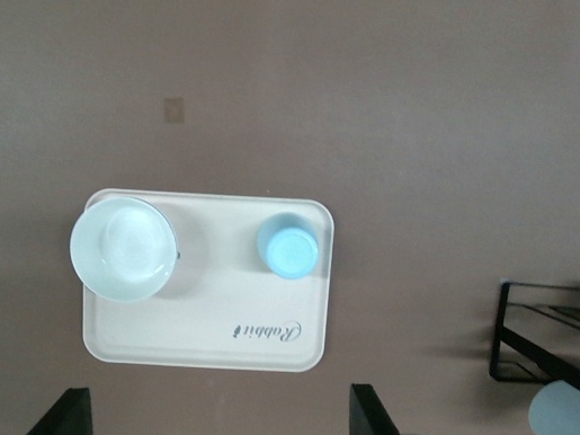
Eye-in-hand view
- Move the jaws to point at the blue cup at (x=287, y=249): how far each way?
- Just 4.9 centimeters right and 1.4 centimeters up.
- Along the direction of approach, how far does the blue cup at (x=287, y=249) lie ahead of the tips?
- It's 29.4 centimeters.
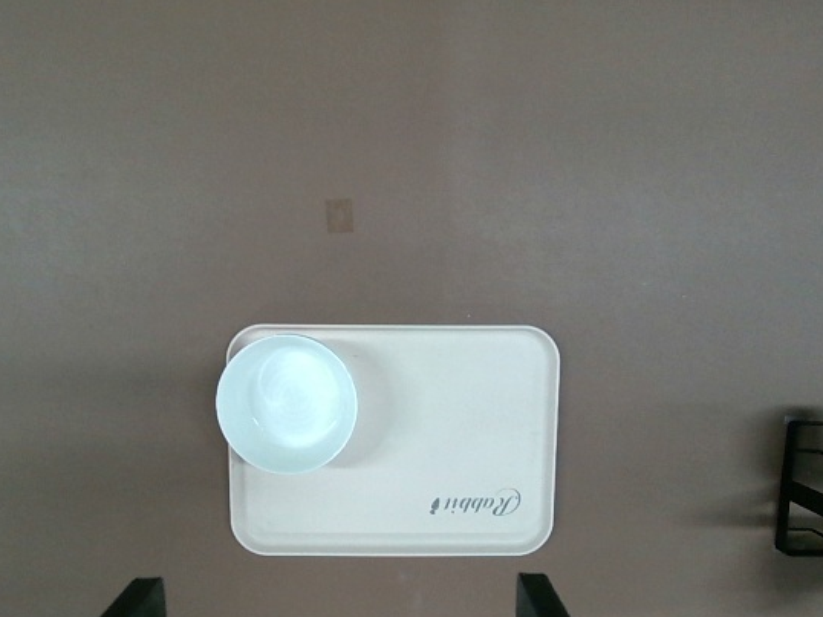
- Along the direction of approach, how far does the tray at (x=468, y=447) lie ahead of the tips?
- It's 39.3 centimeters.
